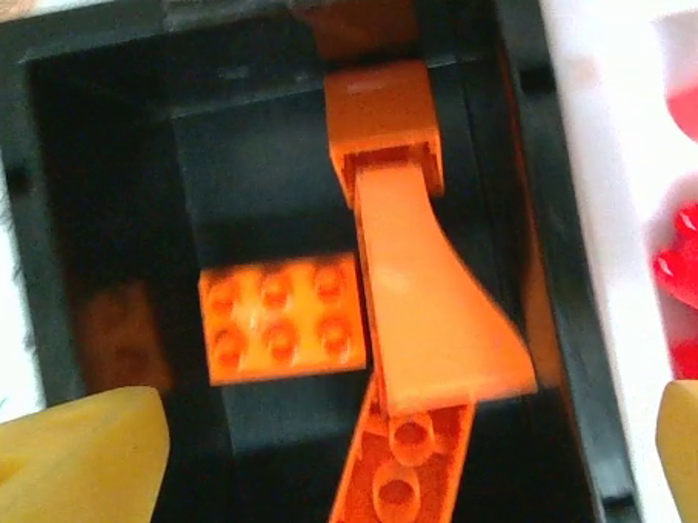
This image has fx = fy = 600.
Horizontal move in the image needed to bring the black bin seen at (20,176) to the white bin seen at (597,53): right.
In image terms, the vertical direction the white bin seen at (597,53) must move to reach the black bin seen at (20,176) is down.
